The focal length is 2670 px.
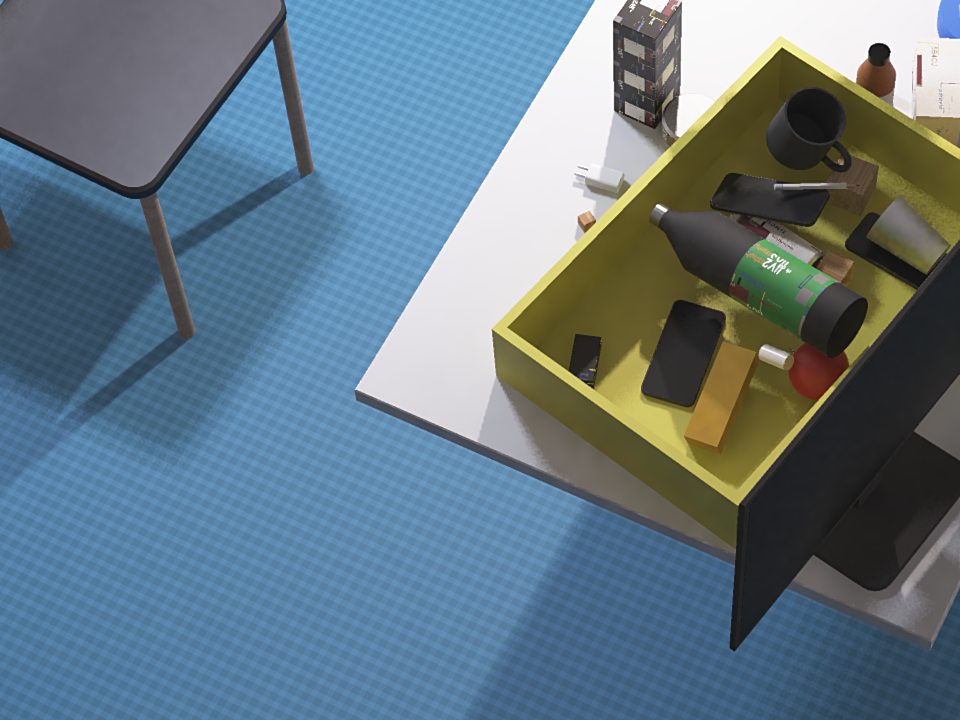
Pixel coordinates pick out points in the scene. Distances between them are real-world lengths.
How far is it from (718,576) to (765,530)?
1239 millimetres

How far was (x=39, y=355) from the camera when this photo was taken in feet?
14.812

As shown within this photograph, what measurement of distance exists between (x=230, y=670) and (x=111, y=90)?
0.934m

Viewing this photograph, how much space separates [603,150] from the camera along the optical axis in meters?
3.695

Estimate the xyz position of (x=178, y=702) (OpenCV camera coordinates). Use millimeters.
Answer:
(-472, 536, 4180)

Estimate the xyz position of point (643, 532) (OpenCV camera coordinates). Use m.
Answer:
(0.262, 0.277, 4.287)

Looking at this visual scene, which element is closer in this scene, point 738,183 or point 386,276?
point 738,183

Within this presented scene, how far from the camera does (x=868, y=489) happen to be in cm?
337.1

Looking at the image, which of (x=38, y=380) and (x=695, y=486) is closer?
(x=695, y=486)

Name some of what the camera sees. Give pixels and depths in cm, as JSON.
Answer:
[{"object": "block", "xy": [721, 397], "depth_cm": 343.2}, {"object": "box", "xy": [585, 358], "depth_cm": 349.7}]

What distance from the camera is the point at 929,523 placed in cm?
336.9

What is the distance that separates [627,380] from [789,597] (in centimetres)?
84.5

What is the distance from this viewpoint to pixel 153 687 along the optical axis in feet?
13.765

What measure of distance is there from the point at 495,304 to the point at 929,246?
579 millimetres

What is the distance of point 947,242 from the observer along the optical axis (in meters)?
3.526

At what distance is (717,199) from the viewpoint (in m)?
3.575

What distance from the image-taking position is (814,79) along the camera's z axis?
3.621 metres
